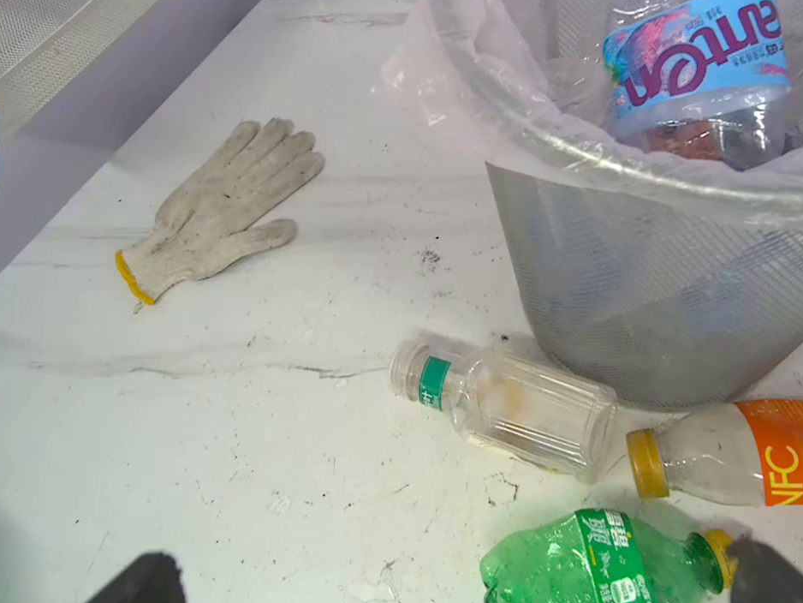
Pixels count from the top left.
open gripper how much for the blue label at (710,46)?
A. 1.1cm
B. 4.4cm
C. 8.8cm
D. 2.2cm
B. 4.4cm
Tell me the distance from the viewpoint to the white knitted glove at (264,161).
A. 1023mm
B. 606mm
B. 606mm
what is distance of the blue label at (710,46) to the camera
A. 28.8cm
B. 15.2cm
A. 28.8cm
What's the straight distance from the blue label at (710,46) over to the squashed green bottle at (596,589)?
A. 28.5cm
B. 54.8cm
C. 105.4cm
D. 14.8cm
A. 28.5cm
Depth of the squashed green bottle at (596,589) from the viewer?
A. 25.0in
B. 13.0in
B. 13.0in
